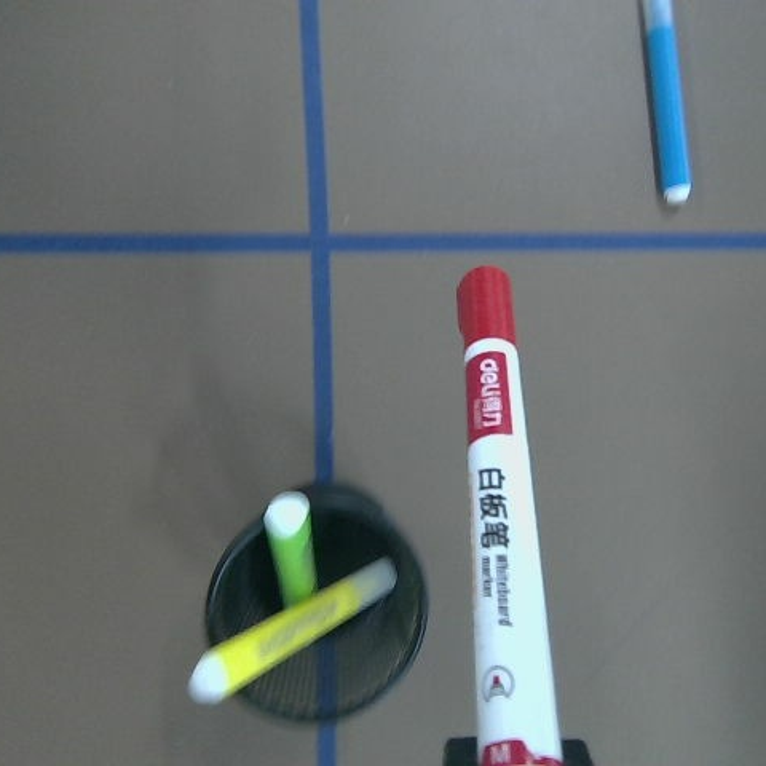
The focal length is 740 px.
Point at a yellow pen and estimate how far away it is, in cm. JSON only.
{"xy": [257, 650], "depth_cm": 28.8}
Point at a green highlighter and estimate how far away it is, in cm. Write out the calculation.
Pixel: (289, 525)
Opposite edges: (271, 550), (311, 546)
Apparent span = √((311 - 271)² + (550 - 546)²) = 40 px
Real span ≈ 1.7 cm
Distance = focal length × real span / apparent span = 740 × 1.7 / 40 = 31.4 cm
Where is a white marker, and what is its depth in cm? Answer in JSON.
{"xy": [519, 733], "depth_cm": 13.5}
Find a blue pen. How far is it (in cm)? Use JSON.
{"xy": [661, 35], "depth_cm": 42.6}
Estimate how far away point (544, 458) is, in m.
0.416
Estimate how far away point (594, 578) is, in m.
0.419
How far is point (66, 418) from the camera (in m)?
0.373
